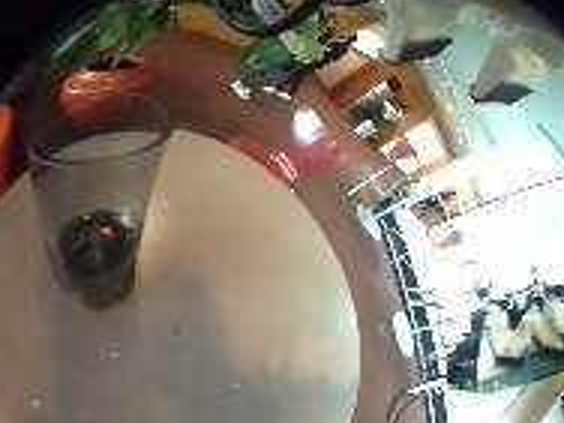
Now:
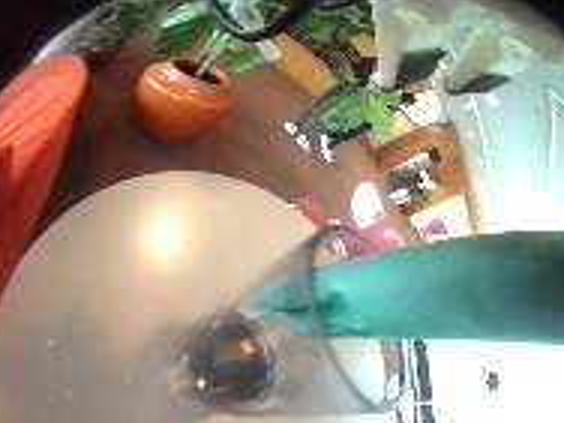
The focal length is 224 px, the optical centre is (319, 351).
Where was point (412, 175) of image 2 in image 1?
[376, 107]
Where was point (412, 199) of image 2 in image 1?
[380, 131]
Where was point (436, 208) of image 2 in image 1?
[406, 136]
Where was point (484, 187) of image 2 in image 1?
[453, 109]
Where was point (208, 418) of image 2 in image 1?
[96, 316]
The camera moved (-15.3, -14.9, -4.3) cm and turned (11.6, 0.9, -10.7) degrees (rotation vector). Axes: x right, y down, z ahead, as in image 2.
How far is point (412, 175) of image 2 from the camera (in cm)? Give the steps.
Same point in image 1: (376, 107)
Lens distortion: too large to triangulate
Depth by eye ≈ 498.5 cm
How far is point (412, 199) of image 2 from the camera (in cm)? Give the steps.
Same point in image 1: (380, 131)
Lens distortion: too large to triangulate
Depth by eye ≈ 524.9 cm
